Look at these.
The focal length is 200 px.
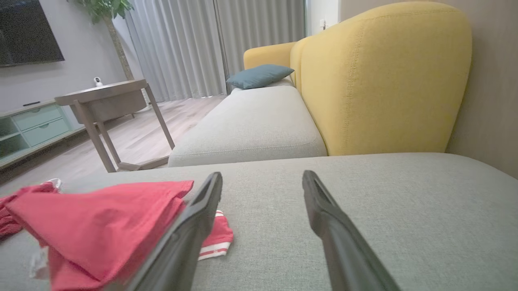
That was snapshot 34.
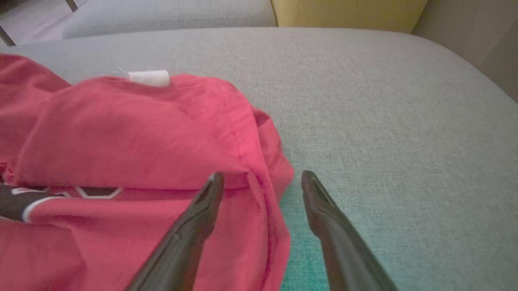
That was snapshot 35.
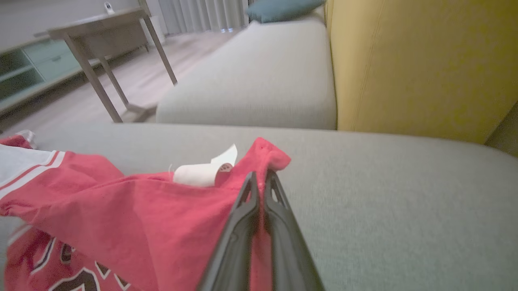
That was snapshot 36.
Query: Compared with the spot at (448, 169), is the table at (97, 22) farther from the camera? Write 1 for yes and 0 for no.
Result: 1
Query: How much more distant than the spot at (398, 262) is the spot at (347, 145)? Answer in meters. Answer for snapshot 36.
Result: 0.14
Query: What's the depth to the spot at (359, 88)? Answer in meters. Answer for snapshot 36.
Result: 0.42
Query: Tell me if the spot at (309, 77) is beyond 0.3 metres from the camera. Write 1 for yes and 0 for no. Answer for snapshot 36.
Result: 1
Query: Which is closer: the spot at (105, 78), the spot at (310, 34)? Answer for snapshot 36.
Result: spot at (310, 34)
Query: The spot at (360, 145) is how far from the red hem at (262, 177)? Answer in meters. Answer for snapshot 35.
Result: 0.10
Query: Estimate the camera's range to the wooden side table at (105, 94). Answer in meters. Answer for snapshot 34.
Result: 0.95
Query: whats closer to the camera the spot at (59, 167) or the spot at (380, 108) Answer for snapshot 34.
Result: spot at (380, 108)
